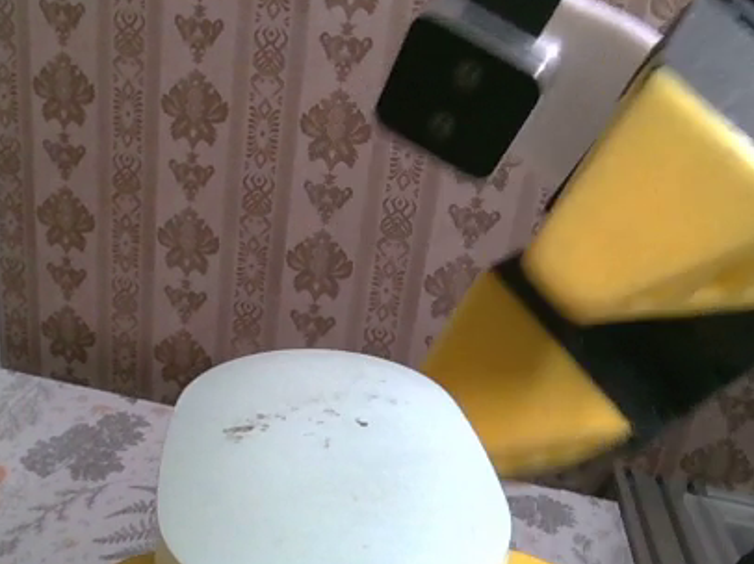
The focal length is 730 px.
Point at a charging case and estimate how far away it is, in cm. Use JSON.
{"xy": [331, 553], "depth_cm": 7.0}
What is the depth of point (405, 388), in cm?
9.4
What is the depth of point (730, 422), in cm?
69.4
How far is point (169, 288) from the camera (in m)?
0.780
